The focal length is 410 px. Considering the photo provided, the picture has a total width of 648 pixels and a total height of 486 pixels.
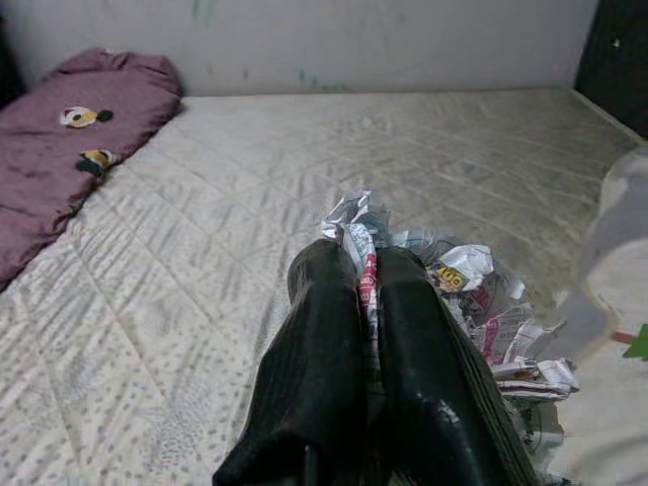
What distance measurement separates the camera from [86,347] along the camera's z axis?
0.532 m

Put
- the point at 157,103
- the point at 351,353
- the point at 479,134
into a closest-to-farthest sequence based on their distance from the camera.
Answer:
the point at 351,353 < the point at 479,134 < the point at 157,103

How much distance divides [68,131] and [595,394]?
122.3 centimetres

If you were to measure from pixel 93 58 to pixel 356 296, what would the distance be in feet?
4.925

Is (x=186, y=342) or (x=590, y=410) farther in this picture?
(x=186, y=342)

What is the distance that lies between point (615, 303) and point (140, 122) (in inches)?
43.36

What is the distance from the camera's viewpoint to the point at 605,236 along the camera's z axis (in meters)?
0.497

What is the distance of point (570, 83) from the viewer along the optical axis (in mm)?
1204

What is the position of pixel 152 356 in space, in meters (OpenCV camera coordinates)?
(-0.213, 0.145, 0.512)

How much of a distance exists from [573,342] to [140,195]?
2.582ft

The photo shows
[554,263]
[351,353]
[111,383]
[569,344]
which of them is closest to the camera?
[351,353]

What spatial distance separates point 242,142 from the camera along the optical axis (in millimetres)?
1020

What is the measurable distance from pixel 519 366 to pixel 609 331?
0.345 m

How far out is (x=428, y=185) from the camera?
2.673ft

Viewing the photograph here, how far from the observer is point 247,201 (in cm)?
79.7

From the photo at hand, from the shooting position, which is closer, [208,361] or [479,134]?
[208,361]

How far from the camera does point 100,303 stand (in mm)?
598

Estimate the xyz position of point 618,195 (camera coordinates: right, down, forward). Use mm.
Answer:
(413, -63, 572)

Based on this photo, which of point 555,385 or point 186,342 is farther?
point 186,342

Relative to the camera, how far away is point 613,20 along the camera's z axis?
3.378ft

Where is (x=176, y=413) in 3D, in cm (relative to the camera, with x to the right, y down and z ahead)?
(-16.1, 18.9, 45.0)

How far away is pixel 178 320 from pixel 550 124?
3.180 ft

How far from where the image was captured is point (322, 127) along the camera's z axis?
3.515 ft
